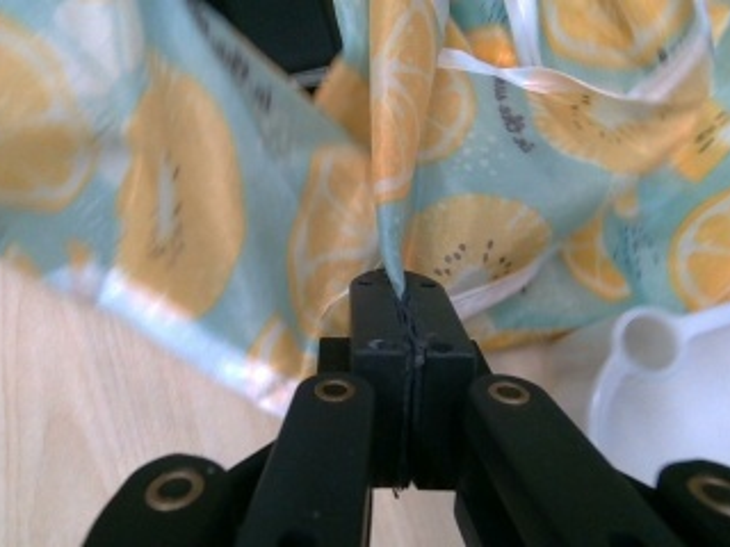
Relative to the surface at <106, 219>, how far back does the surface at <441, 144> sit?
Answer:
21 mm
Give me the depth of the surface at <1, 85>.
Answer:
116 mm
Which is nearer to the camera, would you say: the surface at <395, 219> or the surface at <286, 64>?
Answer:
the surface at <395, 219>
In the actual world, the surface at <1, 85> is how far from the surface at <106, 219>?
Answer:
41 mm
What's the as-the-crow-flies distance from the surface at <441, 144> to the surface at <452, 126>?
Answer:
6 mm
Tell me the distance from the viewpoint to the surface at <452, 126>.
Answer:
142 mm
